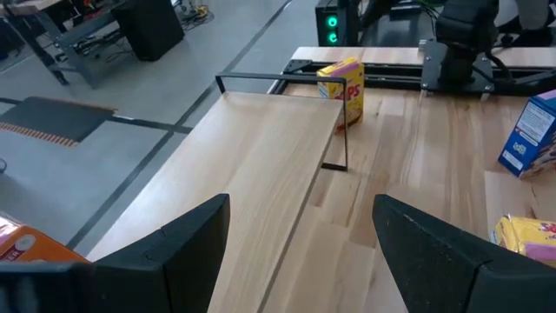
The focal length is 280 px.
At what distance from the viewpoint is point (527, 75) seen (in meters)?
0.55

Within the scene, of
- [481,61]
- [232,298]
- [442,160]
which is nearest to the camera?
[232,298]

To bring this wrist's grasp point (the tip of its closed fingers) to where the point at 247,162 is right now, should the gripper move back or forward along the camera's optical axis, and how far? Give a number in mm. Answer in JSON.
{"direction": "forward", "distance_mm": 229}

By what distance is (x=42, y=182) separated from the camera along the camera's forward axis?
6.675ft

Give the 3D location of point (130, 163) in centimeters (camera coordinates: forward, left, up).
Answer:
(197.3, 105.0, -3.0)

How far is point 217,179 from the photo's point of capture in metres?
0.33

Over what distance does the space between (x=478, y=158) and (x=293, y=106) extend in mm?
318

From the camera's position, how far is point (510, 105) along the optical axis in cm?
51.8

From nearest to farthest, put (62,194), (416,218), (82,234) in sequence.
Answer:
(416,218) → (82,234) → (62,194)

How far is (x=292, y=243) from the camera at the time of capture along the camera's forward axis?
417 mm

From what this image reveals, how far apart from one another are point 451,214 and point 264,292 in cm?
30.8

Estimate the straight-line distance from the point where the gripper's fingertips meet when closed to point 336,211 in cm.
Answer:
34.4

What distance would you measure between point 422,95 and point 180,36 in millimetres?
3449

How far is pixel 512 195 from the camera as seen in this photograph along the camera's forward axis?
1.309 ft

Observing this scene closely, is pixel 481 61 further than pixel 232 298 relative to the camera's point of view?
Yes

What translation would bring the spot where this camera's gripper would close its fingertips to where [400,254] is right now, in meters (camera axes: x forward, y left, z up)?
(-0.023, -0.028, -0.011)

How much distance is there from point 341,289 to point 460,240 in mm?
328

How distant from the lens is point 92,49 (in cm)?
311.7

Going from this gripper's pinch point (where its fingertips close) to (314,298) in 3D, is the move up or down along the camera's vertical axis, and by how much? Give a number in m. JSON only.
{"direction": "down", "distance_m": 0.160}

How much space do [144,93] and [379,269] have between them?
278.2 cm

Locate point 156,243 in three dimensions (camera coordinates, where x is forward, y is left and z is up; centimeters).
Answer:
(6.6, 2.9, -2.0)

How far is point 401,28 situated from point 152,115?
7.157ft

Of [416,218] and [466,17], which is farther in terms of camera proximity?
[466,17]

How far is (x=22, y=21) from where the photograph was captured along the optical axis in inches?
108.63

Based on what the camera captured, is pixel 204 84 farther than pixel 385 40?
Yes

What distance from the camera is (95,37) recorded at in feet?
10.62

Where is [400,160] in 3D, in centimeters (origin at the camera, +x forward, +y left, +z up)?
(48.2, -20.7, -0.3)
